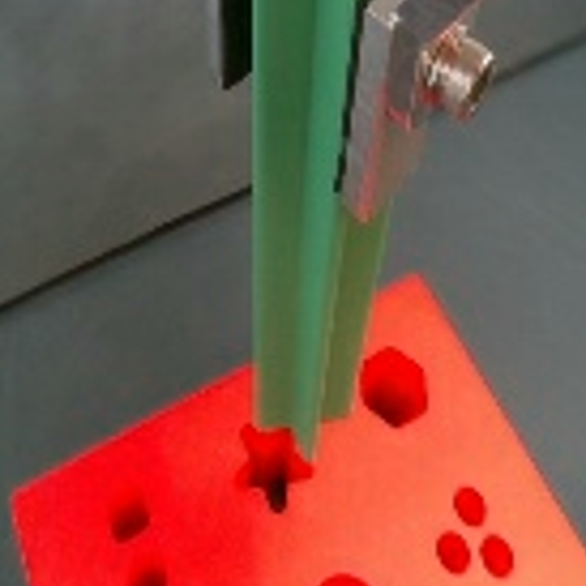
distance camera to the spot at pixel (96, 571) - 0.293 meters
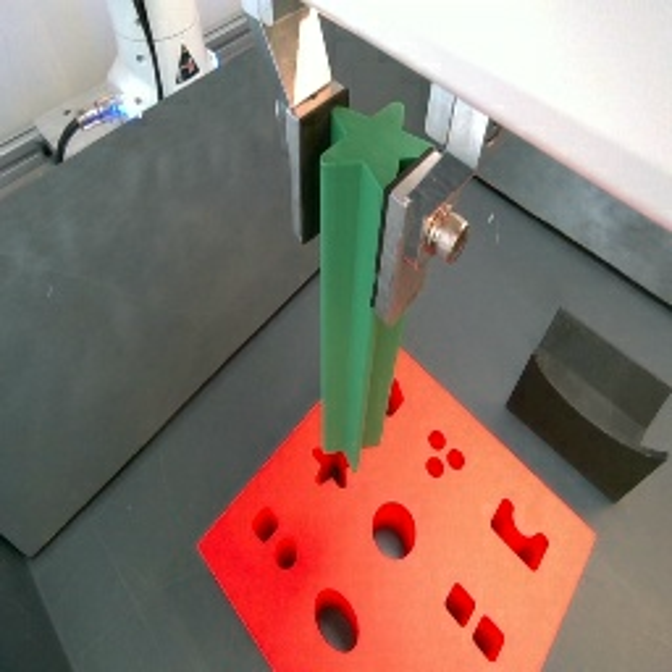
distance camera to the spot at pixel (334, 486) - 0.347 meters
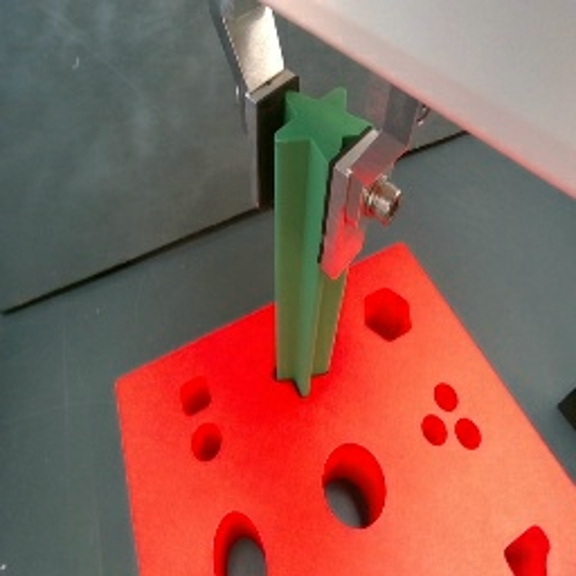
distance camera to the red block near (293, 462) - 0.205 meters
